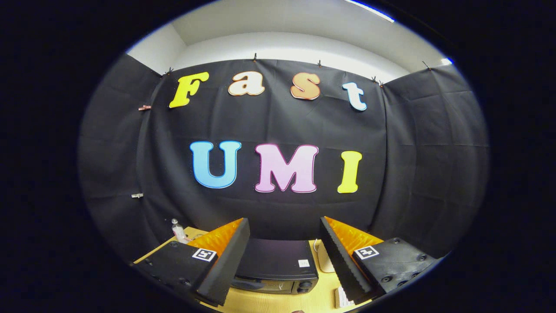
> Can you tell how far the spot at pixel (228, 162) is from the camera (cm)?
~77.4 centimetres
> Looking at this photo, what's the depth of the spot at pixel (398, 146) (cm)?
~82.4 centimetres
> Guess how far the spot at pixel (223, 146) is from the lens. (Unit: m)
~0.768 metres
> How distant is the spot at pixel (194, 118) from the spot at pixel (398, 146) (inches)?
~57.8 inches
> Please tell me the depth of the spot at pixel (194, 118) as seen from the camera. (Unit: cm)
~73.4 centimetres
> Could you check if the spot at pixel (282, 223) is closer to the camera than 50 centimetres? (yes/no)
no
